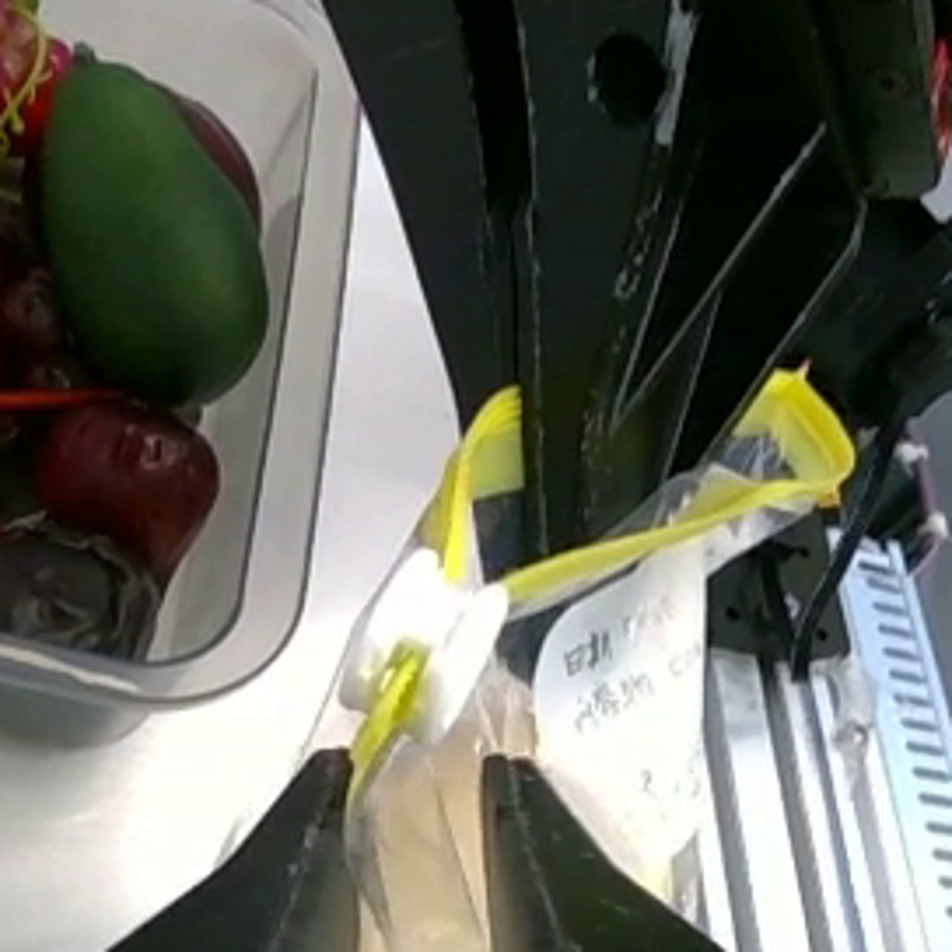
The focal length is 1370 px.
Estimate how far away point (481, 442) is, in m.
0.164
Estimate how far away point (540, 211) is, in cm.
14.7
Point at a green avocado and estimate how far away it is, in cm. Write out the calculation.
Pixel: (145, 229)
Edge pixels: (91, 61), (204, 400)
Size in pixels = sqrt((204 - 91)**2 + (400 - 61)**2) = 357 px
Actual size ~ 9.9 cm
Depth = focal length * actual size / size in pixels = 1370 * 9.9 / 357 = 38.0 cm
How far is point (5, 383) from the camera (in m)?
0.395
